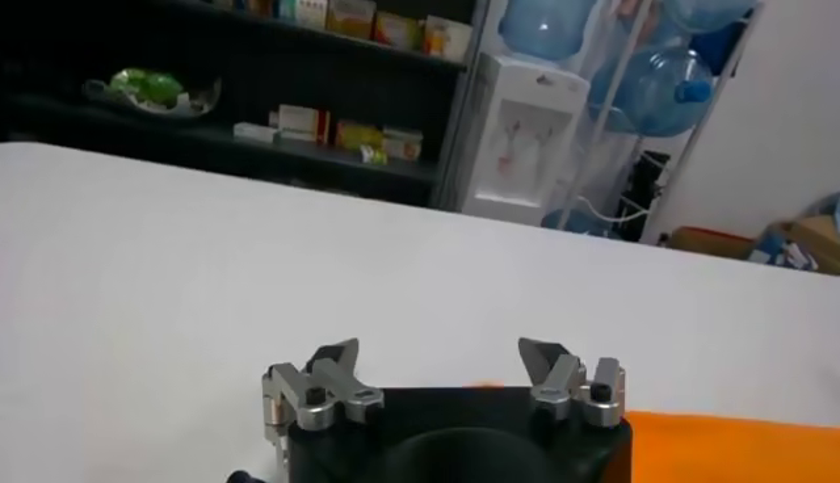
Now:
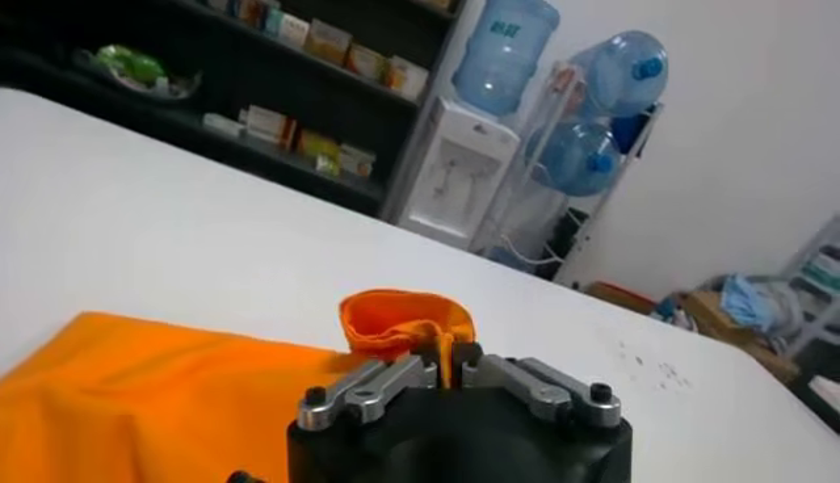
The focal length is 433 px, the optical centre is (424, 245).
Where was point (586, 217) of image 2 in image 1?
[667, 158]
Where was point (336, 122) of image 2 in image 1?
[372, 105]
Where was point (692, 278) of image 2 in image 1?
[795, 205]
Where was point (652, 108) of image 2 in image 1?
[750, 12]
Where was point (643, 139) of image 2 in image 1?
[738, 54]
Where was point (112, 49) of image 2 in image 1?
[125, 73]
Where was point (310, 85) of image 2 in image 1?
[337, 70]
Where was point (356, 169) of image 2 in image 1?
[403, 154]
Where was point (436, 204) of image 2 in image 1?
[502, 175]
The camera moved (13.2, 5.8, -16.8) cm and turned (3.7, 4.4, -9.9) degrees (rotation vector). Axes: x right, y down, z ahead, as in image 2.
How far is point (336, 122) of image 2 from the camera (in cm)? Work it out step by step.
Same point in image 1: (372, 105)
Lens distortion: small
Without the rotation = (372, 105) rotated by (-3.7, -4.4, 9.9) degrees = (362, 124)
Disparity in x = 362 - 336 = 26 px
Pixels from centre = 362 - 424 = -62 px
Depth = (focal length · move right - pixels from centre · move ahead) / disparity = (433 · 13.2 - (-62) · (-16.8)) / 26 = (5715.6 - 1041.6) / 26 = 4674 / 26 = 179.8 cm
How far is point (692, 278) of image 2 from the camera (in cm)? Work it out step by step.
Same point in image 1: (795, 205)
Lens distortion: small
Without the rotation = (795, 205) rotated by (-3.7, -4.4, 9.9) degrees = (740, 292)
Disparity in x = 740 - 692 = 48 px
Pixels from centre = 740 - 424 = 316 px
Depth = (focal length · move right - pixels from centre · move ahead) / disparity = (433 · 13.2 - 316 · (-16.8)) / 48 = (5715.6 - (-5308.8)) / 48 = 11024.4 / 48 = 229.7 cm
